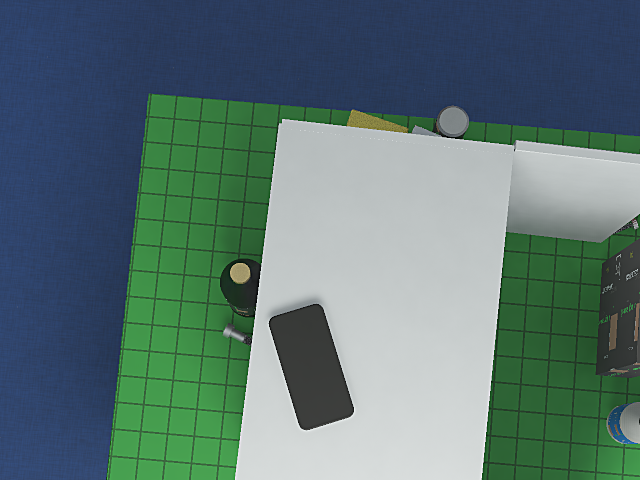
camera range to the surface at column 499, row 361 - 2.38 meters
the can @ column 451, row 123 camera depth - 2.30 meters
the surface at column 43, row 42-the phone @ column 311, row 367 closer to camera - the phone @ column 311, row 367
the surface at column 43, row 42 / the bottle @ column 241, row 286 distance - 1.25 meters
